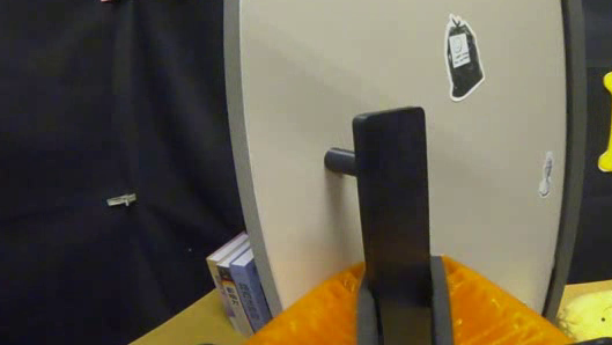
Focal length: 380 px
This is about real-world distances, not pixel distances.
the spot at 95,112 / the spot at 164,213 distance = 41 centimetres.
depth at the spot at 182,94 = 104 centimetres.
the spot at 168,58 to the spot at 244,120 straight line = 103 centimetres.
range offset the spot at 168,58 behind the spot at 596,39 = 38 centimetres.
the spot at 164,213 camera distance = 116 centimetres.
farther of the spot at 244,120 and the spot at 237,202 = The spot at 237,202.
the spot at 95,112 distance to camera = 103 centimetres.
